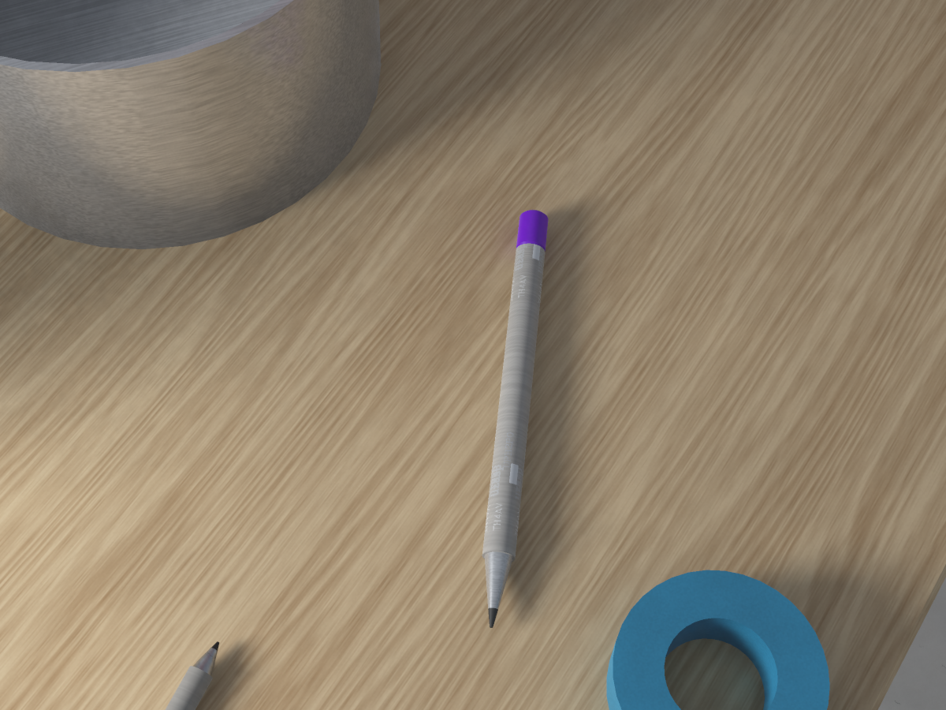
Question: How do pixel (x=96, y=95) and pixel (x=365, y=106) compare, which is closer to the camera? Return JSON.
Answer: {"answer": "pixel (x=96, y=95)"}

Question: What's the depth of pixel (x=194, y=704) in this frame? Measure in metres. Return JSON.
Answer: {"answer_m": 0.395}

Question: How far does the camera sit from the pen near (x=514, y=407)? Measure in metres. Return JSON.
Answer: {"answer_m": 0.438}

